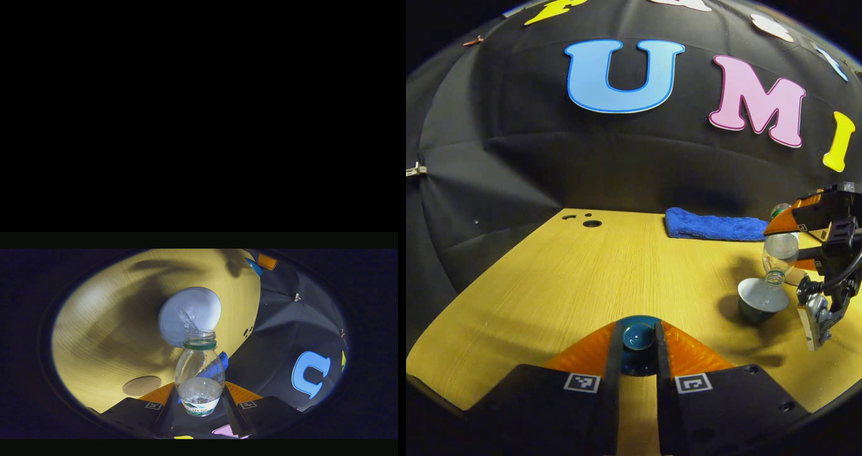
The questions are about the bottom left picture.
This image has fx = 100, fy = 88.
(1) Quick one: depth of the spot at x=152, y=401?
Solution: 3.5 in
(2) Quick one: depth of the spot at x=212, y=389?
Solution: 4.3 in
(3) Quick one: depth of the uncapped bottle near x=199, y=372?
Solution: 4.1 in
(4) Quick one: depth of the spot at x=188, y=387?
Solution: 4.2 in
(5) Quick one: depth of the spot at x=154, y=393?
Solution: 4.3 in
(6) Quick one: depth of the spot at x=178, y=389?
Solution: 4.5 in
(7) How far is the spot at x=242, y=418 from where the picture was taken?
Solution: 2.4 in
